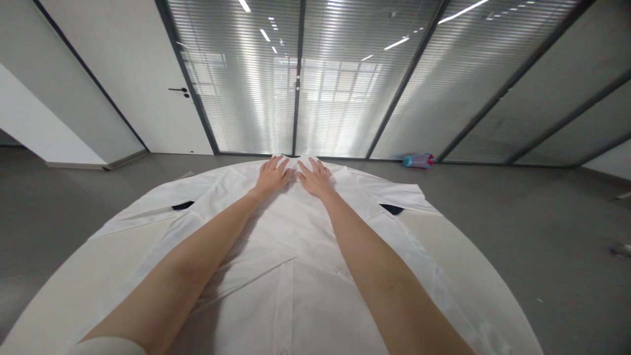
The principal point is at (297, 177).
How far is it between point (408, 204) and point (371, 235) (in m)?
0.23

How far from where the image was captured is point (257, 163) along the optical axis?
601 mm

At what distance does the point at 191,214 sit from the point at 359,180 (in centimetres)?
47.4

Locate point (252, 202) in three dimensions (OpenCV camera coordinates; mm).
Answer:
(-102, 74, 354)

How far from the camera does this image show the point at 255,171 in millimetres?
550

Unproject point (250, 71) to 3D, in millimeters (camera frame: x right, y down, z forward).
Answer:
(-865, -2618, 2904)

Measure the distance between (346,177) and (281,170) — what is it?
0.22 m

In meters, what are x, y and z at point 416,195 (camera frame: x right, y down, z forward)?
(0.359, 0.070, 0.470)

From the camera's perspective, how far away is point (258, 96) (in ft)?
10.84

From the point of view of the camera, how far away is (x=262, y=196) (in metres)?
0.38

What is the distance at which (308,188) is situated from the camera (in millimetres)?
433

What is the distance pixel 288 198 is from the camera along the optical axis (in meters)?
0.43

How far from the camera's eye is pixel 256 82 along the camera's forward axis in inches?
123.28

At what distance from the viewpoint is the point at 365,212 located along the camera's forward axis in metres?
0.39

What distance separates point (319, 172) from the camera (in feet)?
1.54
